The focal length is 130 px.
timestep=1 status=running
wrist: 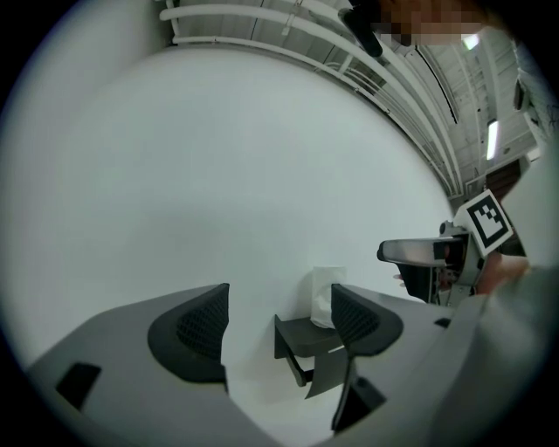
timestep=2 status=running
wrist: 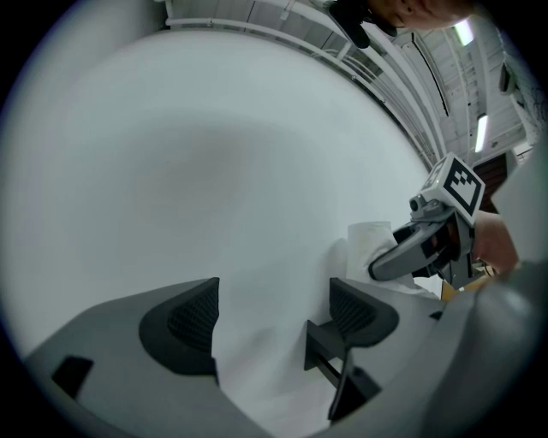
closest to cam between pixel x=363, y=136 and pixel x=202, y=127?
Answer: Pixel x=202, y=127
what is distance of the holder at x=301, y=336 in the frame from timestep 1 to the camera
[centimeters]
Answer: 15.4 cm
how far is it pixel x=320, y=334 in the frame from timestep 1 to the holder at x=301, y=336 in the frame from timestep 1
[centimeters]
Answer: 2.7 cm
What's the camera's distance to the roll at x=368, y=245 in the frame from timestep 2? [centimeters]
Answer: 13.3 cm
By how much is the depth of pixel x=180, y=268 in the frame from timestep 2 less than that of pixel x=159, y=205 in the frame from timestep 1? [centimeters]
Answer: 7.5 cm
